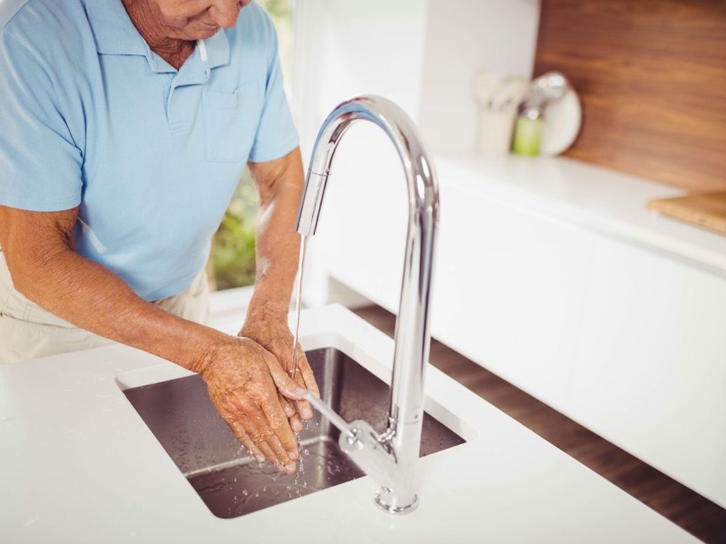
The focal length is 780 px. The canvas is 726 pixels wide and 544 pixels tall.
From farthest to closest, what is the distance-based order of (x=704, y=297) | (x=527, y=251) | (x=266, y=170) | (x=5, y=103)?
(x=527, y=251) > (x=704, y=297) > (x=266, y=170) > (x=5, y=103)

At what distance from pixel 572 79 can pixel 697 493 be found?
1.51 m

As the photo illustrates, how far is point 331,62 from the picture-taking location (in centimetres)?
310

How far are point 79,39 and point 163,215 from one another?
0.33 m

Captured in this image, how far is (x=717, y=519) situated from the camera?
2186 millimetres

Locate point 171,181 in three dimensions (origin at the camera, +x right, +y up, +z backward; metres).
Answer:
(-0.34, 0.16, -1.37)

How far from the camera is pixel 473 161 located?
274 centimetres

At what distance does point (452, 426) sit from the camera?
1.14m

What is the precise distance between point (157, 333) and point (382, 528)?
0.48 m

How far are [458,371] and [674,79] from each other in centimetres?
126

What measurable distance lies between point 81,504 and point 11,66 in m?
0.64

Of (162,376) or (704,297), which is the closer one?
(162,376)

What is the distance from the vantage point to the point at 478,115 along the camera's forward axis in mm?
2926

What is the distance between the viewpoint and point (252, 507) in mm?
1178

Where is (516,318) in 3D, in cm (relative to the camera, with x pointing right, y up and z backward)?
(48, -14, -241)

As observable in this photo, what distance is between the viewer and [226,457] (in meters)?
1.27

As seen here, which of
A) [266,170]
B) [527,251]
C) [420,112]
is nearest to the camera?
[266,170]

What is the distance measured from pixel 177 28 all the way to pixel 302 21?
2.00 m

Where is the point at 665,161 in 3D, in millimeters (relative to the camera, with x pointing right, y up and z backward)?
(1013, 371, -2600)

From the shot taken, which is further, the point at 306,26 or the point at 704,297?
the point at 306,26

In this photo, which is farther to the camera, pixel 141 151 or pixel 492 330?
pixel 492 330

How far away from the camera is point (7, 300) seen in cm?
144

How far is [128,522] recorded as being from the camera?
856mm
